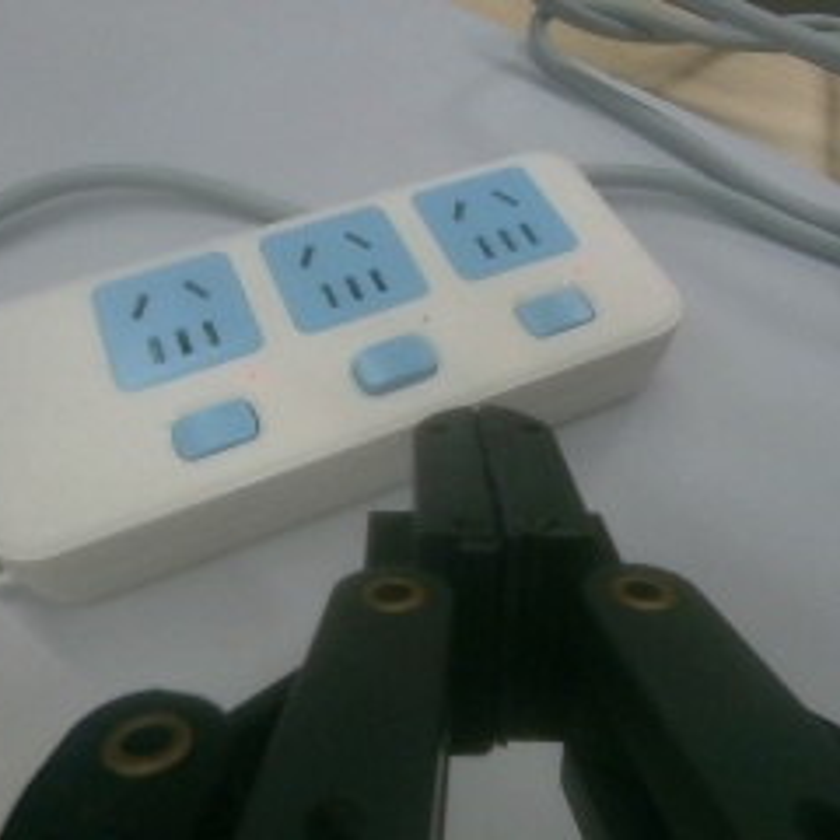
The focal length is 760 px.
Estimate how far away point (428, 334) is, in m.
0.18
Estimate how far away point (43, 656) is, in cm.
16.7
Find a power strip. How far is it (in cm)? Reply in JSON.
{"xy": [316, 369], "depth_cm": 17.4}
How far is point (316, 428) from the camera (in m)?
0.17
